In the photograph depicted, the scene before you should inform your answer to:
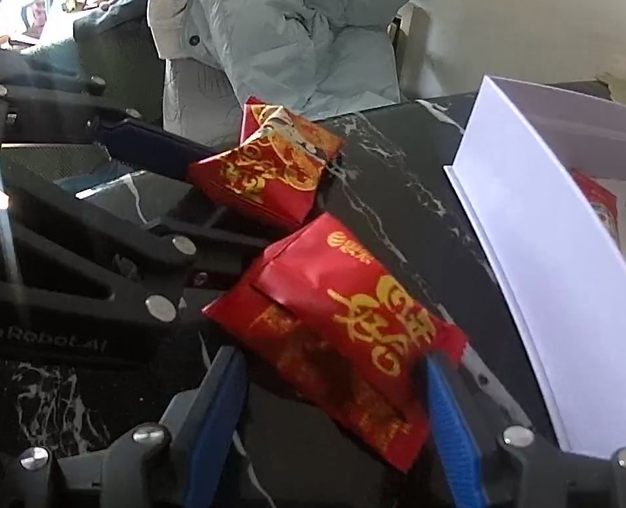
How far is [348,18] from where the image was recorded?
0.662 m

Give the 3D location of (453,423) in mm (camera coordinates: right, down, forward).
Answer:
(33, 40, 86)

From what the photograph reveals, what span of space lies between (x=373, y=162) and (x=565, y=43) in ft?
1.675

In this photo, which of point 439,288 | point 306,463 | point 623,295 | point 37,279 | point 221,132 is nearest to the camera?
point 37,279

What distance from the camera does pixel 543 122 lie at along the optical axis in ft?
0.574

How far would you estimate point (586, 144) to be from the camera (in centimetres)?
18.6

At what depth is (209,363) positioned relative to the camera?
0.426ft

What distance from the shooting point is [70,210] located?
8.3 centimetres

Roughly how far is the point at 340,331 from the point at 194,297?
2.44 inches

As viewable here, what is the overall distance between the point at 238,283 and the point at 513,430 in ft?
0.296

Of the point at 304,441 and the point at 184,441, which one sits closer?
the point at 184,441

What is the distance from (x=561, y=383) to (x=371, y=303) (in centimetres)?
7.5

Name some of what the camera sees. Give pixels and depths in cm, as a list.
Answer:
- lettered packet (342, 325): 11.3 cm

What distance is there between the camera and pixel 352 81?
68.9 centimetres

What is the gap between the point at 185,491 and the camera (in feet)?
0.214

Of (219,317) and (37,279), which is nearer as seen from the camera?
(37,279)

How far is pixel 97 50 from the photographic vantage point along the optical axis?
2.211 feet

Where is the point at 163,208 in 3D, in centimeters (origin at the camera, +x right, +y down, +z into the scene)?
(-6.7, -2.0, 17.3)
